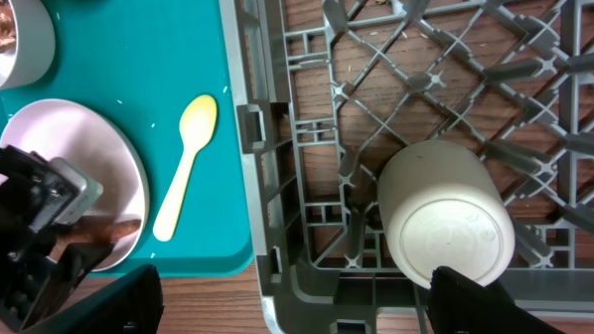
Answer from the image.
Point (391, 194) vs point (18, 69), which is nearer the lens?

point (391, 194)

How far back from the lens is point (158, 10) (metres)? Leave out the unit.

0.289

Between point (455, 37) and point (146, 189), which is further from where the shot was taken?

point (146, 189)

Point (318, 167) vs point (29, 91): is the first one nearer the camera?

yes

